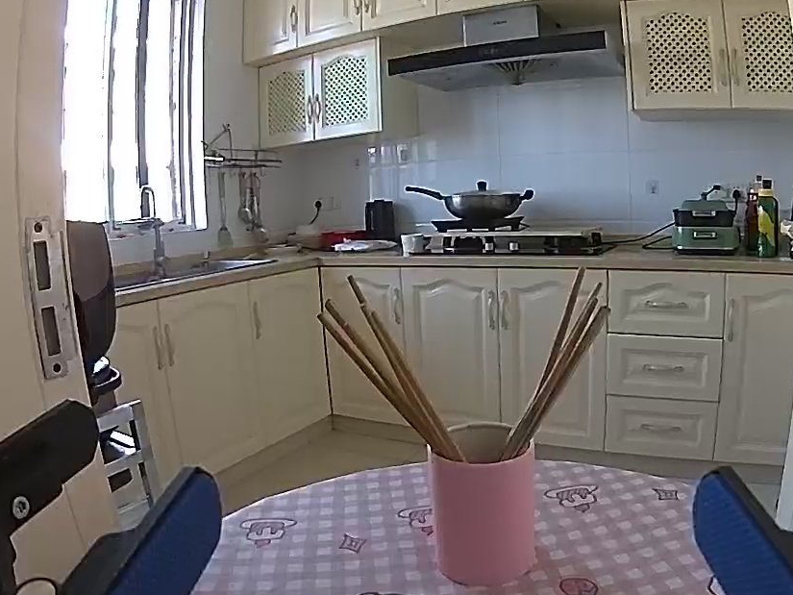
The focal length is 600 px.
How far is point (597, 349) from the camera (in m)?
2.000
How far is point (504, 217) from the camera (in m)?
2.365
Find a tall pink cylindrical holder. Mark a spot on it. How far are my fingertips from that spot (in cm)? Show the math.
Where the fingertips would meet: pixel (461, 467), depth ≈ 12.9 cm
Tall pink cylindrical holder: pixel (482, 500), depth ≈ 40.3 cm
Forward = object depth − fingertip depth = 40.3 − 12.9 = 27.4 cm
Right of the fingertips ≈ 1.7 cm
Down from the fingertips ≈ 10.2 cm
Distance = √(forward² + right² + down²) = √(27.4² + 1.7² + 10.2²) = 29.3 cm
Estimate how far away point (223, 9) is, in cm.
249.9
